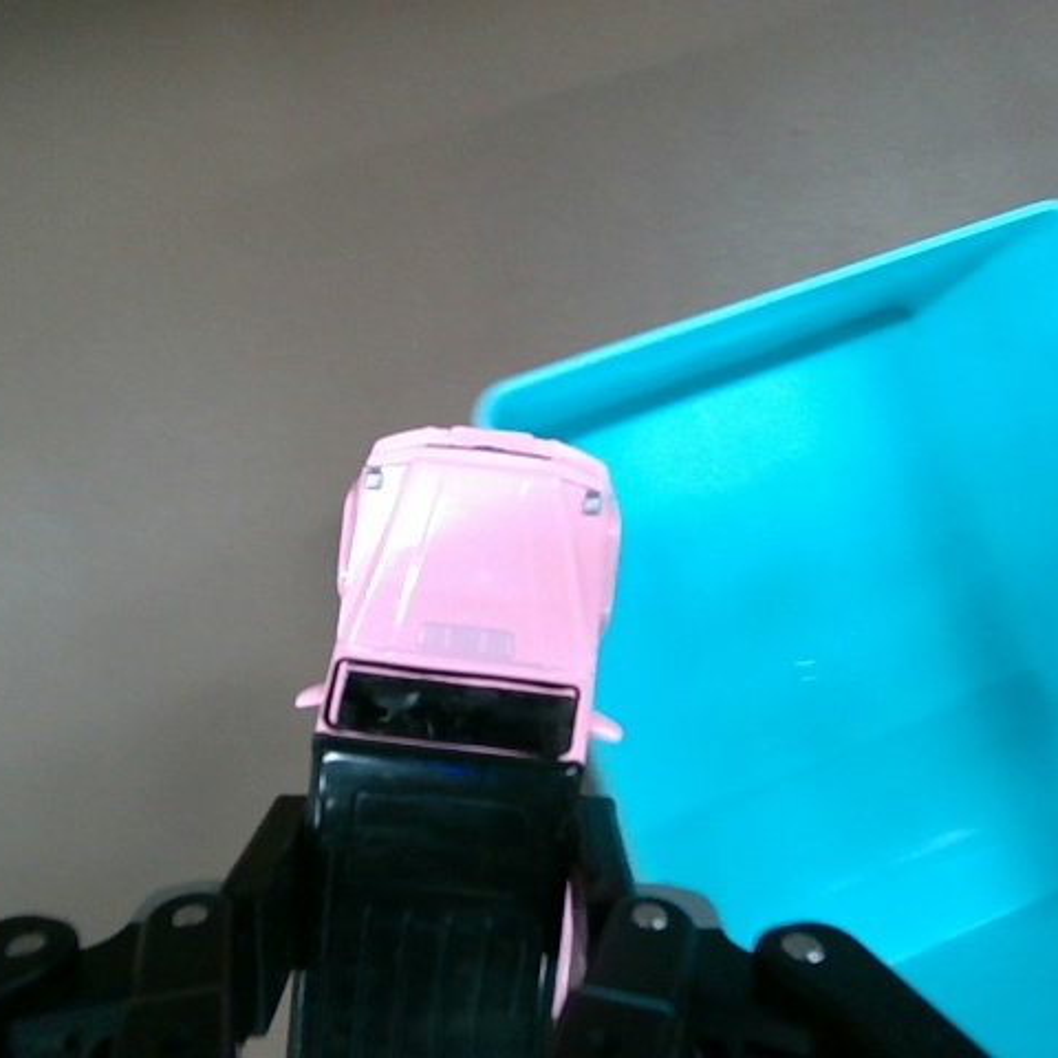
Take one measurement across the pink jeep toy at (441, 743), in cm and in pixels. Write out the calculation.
True size ~ 4.6 cm
Edges: (313, 741), (586, 746)
Apparent size = sqrt((586 - 313)**2 + (746 - 741)**2) = 273 px
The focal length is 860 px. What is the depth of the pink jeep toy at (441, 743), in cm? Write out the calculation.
Depth = focal length * true size / apparent size = 860 * 4.6 / 273 = 14.5 cm
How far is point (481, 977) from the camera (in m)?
0.141
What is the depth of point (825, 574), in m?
0.375
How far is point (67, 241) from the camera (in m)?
0.337
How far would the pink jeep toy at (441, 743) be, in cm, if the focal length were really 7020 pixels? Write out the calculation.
Depth = focal length * true size / apparent size = 7020 * 4.6 / 273 = 118.3 cm
